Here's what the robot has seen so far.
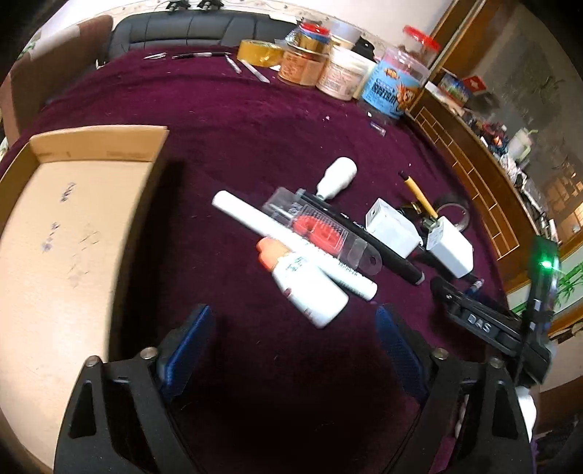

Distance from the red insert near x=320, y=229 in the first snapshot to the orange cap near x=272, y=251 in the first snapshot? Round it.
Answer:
I'd say 5 cm.
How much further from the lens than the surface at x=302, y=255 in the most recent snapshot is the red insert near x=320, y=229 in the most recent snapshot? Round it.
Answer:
Depth difference is 2 cm.
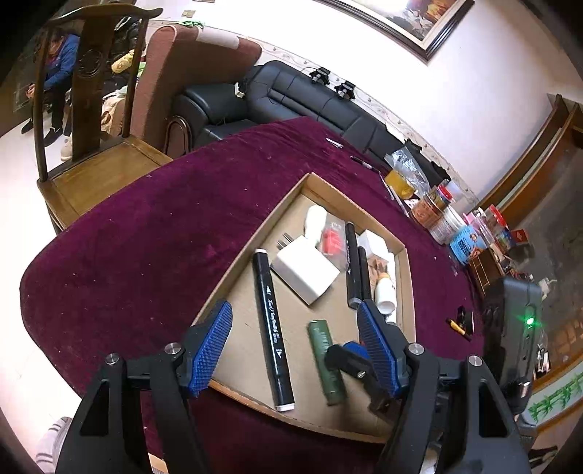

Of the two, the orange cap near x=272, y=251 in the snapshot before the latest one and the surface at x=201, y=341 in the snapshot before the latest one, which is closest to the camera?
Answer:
Looks like the surface at x=201, y=341 in the snapshot before the latest one.
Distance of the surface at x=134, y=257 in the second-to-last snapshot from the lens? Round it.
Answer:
It's 13 cm away.
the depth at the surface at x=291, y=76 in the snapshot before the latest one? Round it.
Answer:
Somewhere near 33 cm.
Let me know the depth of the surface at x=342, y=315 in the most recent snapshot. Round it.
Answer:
23 cm.
